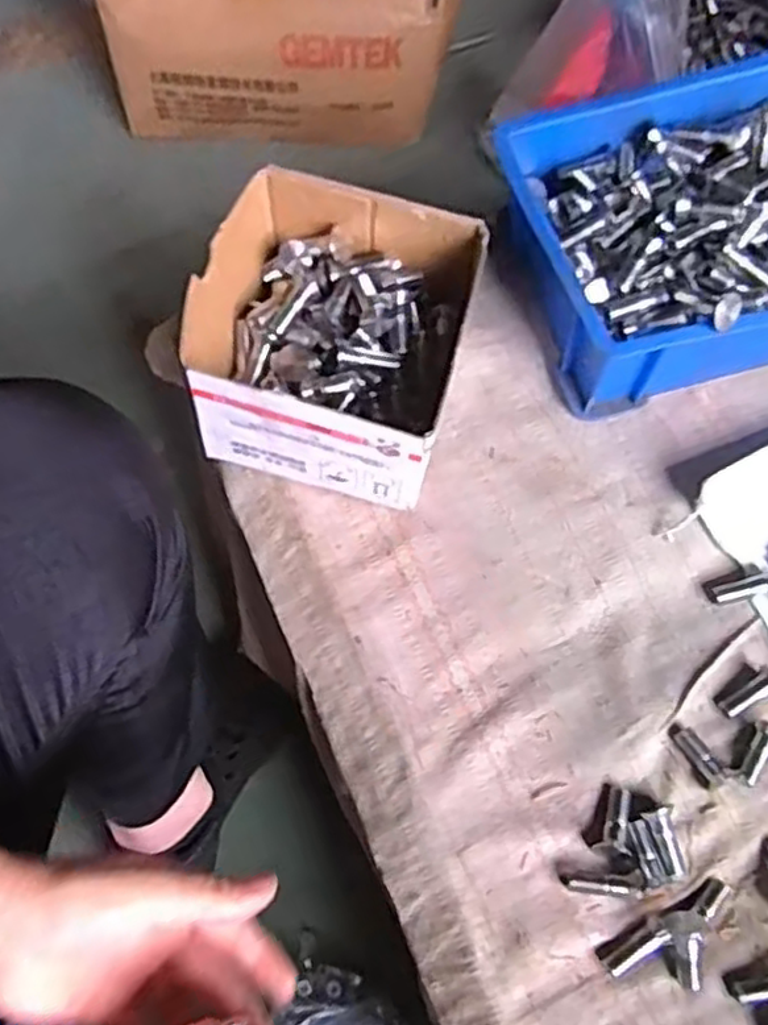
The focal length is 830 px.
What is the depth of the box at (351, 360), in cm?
47.2
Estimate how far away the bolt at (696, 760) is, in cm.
44.4
